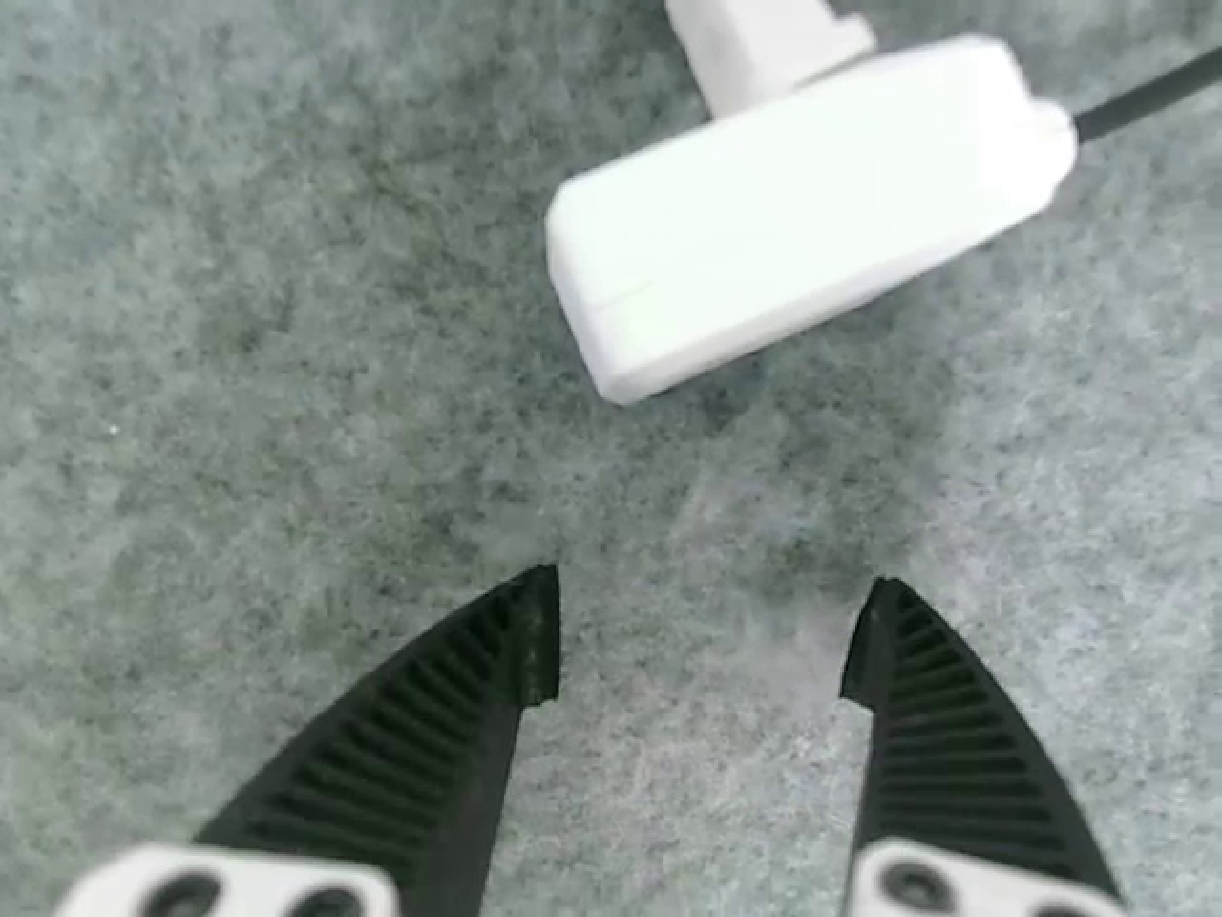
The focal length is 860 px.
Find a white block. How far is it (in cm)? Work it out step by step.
Location: (800, 201)
Edges: (768, 103), (856, 306)
Size in pixels = √((856 - 768)² + (306 - 103)²) = 221 px
Physical size ≈ 2.1 cm
Distance = focal length × physical size / size in pixels = 860 × 2.1 / 221 = 8.2 cm
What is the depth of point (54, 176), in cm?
11.1
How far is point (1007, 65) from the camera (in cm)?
8.4
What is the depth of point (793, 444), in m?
0.123
